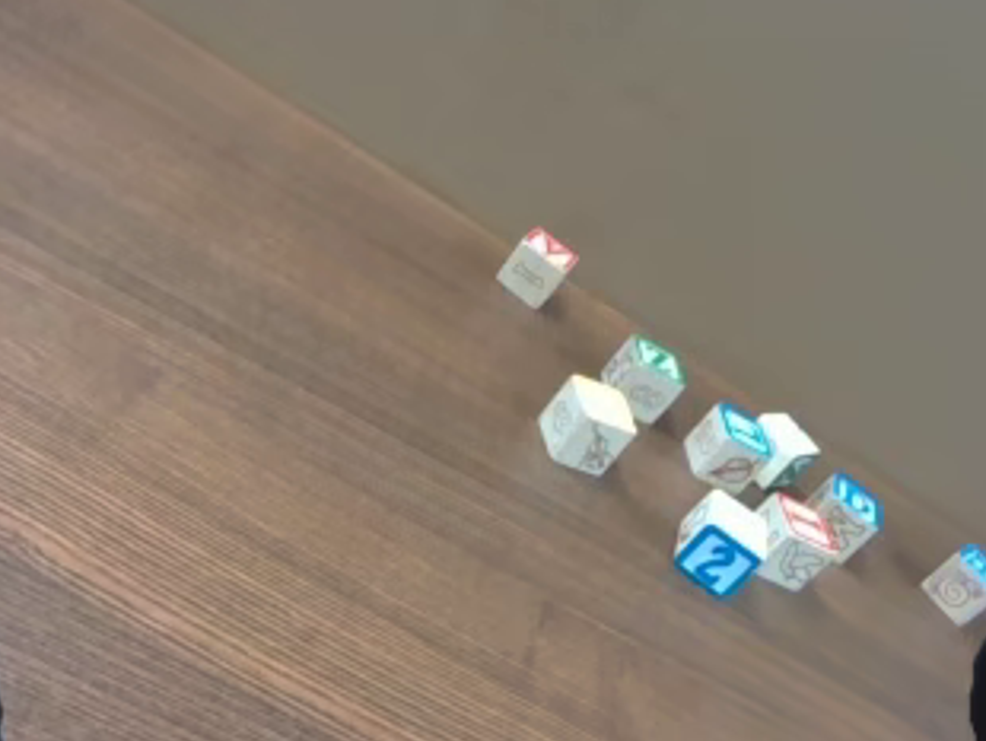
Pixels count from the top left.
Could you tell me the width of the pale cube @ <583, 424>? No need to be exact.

Approximately 4cm

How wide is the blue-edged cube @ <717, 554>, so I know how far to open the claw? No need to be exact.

Approximately 4cm

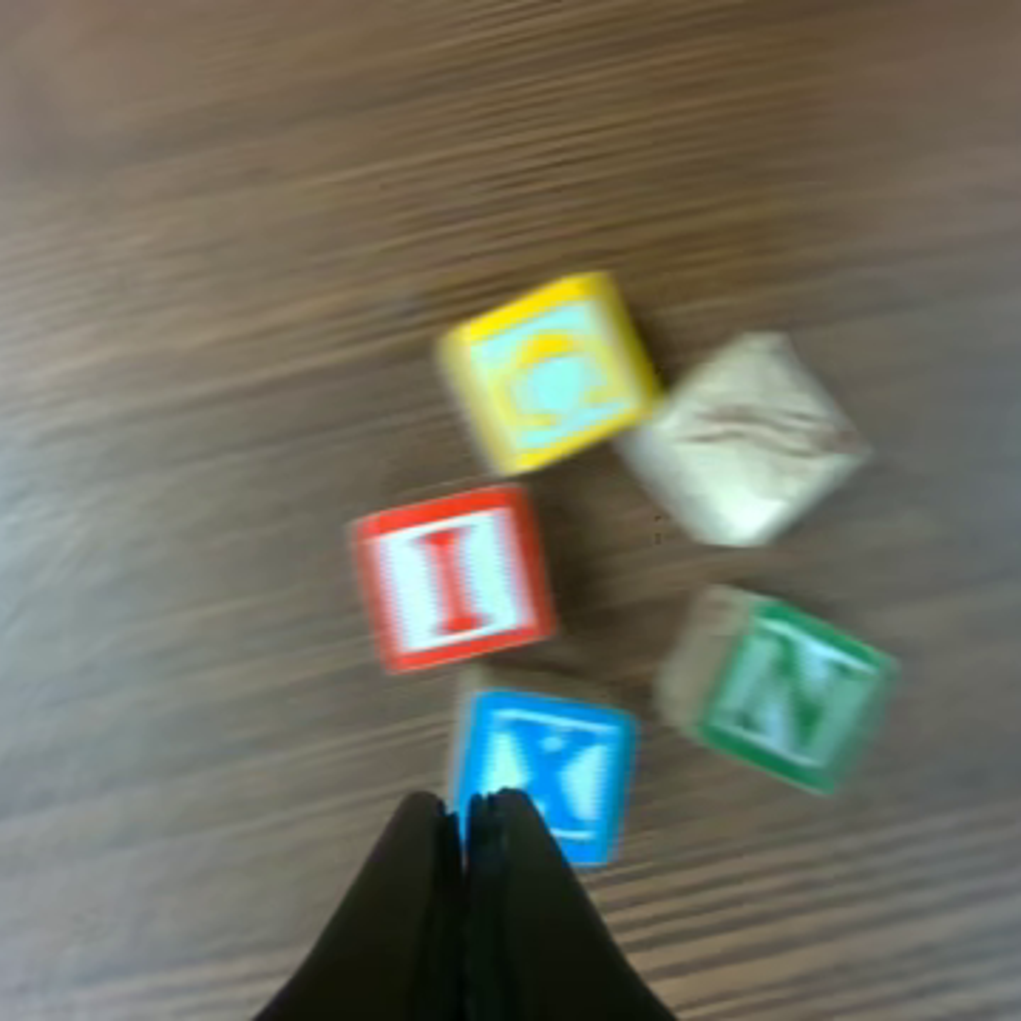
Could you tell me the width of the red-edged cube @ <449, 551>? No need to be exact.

Approximately 3cm

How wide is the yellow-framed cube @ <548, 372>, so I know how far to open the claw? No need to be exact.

Approximately 3cm

